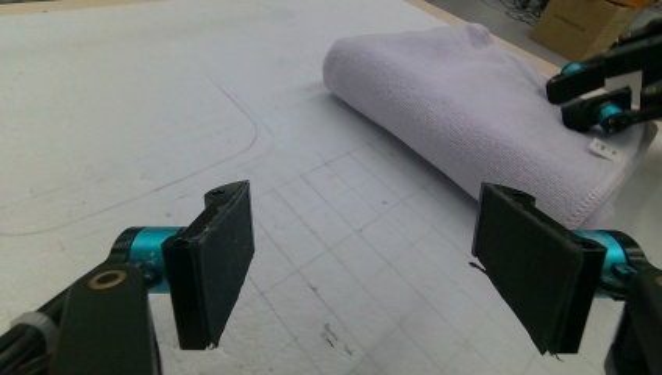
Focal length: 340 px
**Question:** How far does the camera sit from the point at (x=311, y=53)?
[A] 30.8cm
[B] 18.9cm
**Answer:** A

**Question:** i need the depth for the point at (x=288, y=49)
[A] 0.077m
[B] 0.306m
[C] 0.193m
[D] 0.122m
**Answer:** B

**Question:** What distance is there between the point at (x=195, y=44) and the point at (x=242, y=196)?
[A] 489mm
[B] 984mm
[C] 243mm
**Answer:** C

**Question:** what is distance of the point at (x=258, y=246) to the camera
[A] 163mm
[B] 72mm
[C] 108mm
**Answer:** A

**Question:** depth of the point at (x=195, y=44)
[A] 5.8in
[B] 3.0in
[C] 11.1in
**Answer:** C

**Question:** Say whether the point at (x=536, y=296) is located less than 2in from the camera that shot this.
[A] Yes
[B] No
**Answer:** B

